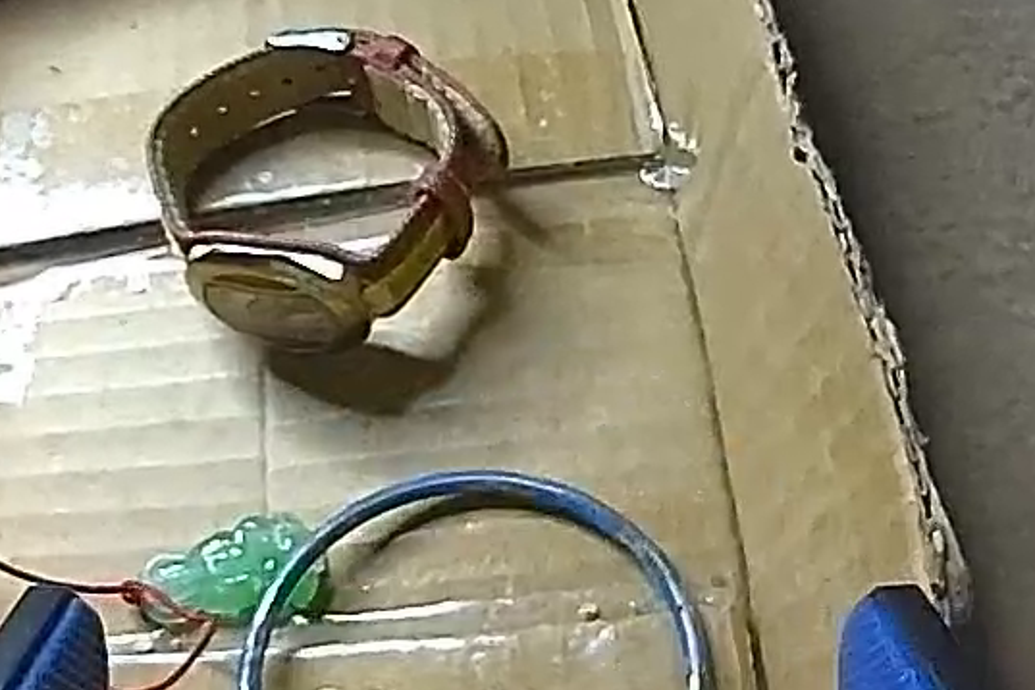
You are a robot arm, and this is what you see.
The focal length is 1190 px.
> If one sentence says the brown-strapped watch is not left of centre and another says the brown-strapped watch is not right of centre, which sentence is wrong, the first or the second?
the first
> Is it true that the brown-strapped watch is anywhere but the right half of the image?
yes
